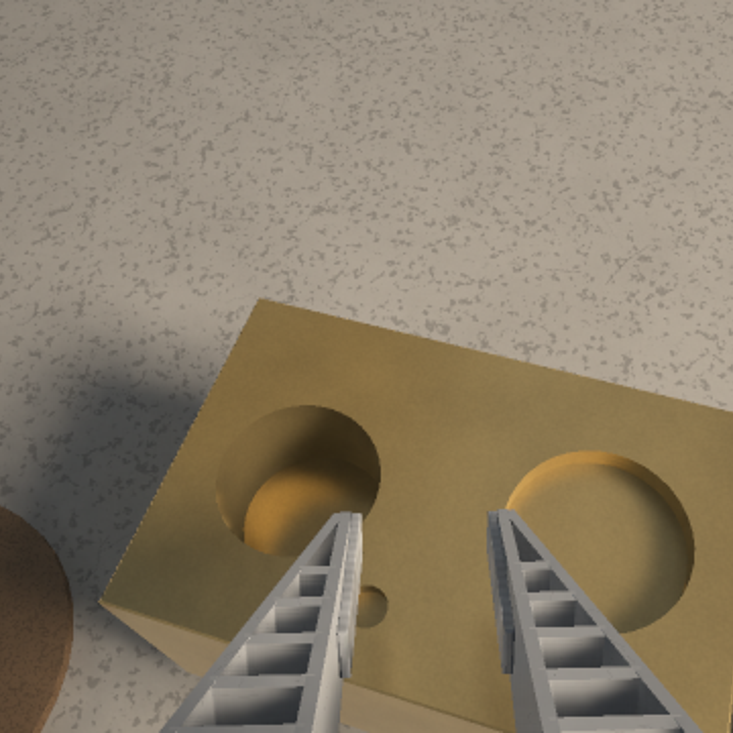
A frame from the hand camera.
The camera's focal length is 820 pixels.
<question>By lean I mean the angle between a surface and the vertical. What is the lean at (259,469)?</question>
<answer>0°</answer>
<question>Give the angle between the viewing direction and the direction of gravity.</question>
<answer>33°</answer>
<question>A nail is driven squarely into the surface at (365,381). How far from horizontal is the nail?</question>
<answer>90°</answer>
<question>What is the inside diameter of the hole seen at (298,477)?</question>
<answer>3.6cm</answer>
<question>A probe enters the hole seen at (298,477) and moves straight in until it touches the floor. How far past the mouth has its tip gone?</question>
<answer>2.7cm</answer>
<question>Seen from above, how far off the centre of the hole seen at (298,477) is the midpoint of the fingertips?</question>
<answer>3.8cm</answer>
